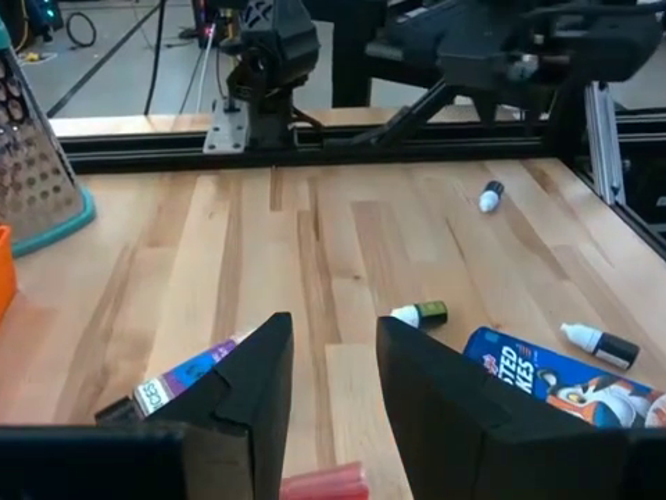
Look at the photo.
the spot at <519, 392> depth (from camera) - 71mm
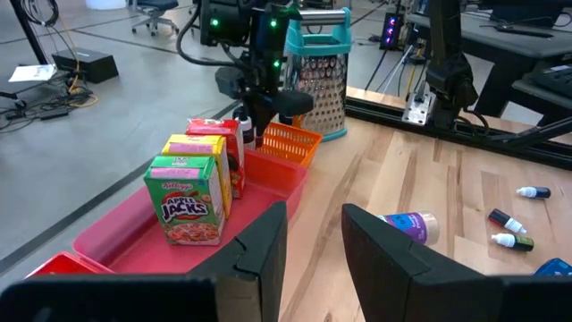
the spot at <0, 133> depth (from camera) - 2117mm
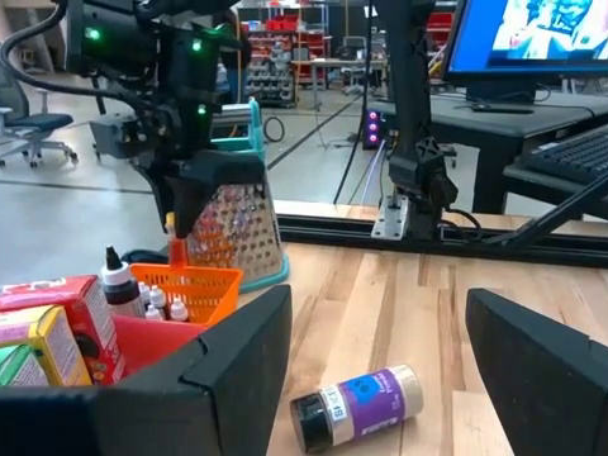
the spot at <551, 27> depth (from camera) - 881mm
